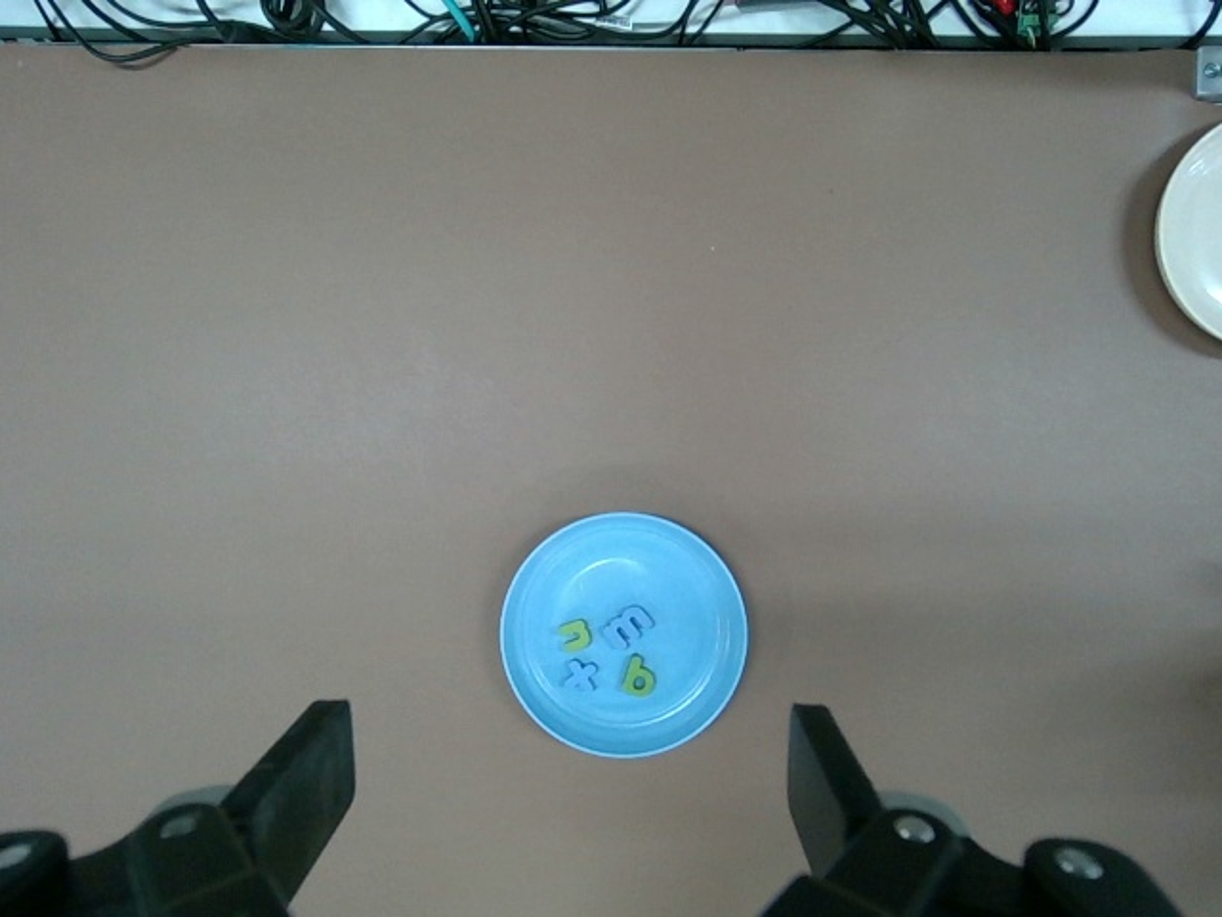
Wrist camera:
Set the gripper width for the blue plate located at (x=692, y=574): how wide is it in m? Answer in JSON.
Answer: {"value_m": 0.201}
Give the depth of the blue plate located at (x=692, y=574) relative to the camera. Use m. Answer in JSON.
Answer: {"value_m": 0.615}
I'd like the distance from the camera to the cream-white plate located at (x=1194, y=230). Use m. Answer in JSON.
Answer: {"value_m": 0.609}
